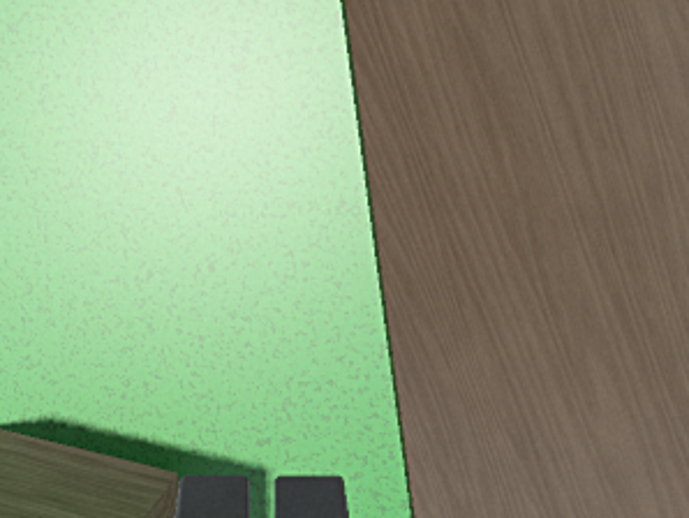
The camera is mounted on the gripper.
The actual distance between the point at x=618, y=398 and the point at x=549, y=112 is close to 36 centimetres.
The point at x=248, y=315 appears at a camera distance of 19 centimetres.
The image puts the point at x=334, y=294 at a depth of 18 centimetres.
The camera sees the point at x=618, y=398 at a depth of 109 centimetres.
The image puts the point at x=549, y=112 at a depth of 98 centimetres.
